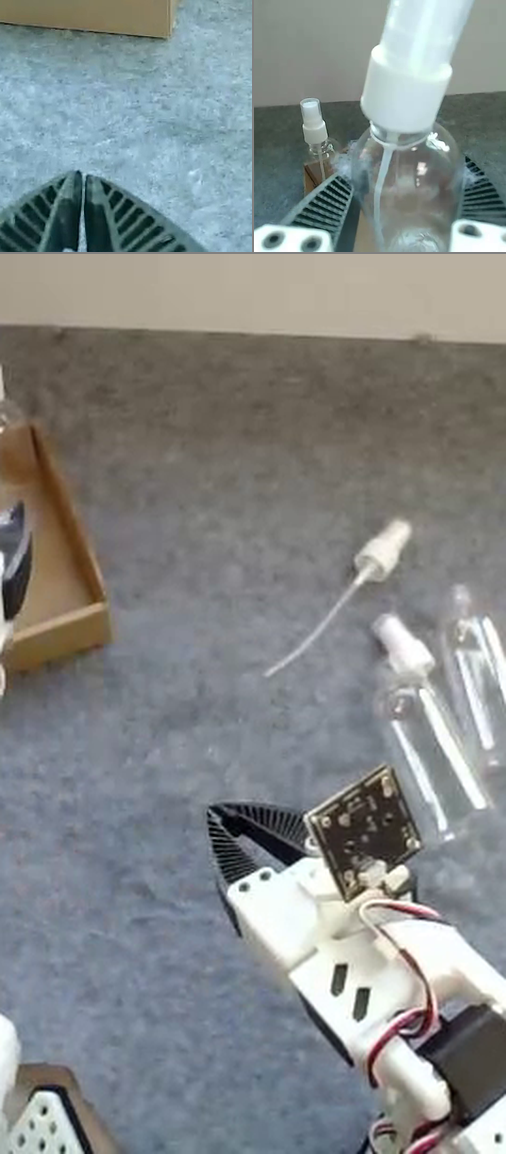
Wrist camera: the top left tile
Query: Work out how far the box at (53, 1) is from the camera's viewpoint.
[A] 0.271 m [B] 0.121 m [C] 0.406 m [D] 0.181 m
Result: [A]
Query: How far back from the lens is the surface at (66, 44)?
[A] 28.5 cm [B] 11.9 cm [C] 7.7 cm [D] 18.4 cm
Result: [A]
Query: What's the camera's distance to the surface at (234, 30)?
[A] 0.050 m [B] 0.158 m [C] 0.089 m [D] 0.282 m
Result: [D]
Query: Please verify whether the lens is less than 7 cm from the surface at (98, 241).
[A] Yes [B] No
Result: [B]
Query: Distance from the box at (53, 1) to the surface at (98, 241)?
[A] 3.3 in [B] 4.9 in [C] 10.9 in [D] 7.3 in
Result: [D]
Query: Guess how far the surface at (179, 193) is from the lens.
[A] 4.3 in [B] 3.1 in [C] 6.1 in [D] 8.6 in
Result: [D]
